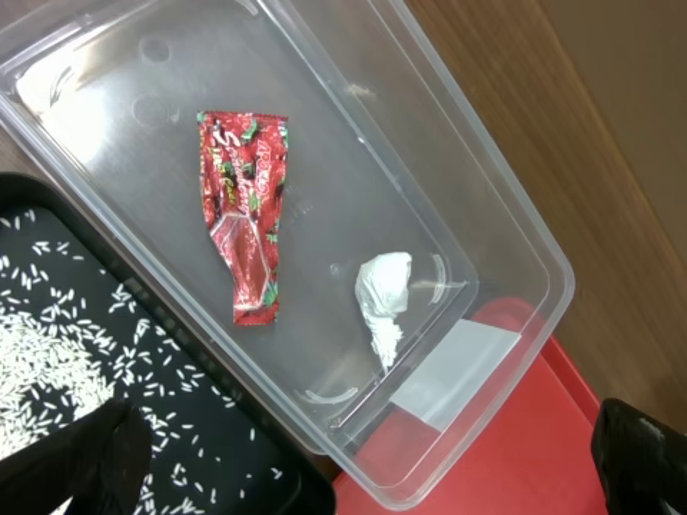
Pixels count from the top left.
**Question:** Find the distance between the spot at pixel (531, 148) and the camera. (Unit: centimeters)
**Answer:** 42.7

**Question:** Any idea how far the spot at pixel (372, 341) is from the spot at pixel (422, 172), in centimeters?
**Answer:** 12.9

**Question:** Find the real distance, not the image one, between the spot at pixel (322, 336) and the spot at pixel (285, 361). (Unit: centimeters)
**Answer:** 3.1

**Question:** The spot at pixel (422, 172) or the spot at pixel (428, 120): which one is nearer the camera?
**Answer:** spot at pixel (428, 120)

